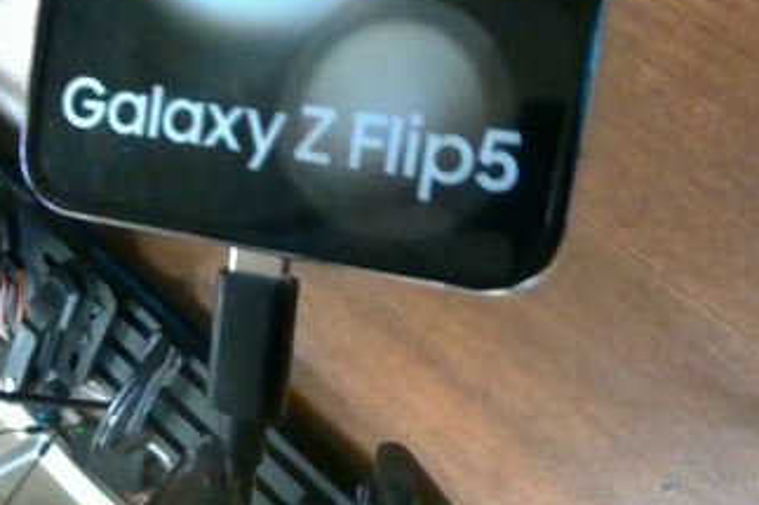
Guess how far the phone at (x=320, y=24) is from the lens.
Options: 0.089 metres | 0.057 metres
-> 0.089 metres
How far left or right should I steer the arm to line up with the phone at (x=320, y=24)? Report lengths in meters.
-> 0.002 metres right
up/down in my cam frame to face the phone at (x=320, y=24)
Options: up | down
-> up
